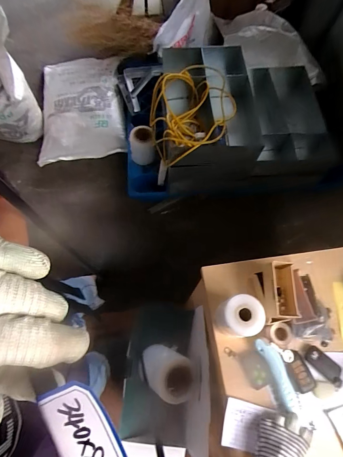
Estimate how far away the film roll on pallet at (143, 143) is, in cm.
136.8
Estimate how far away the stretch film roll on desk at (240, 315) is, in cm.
53.4
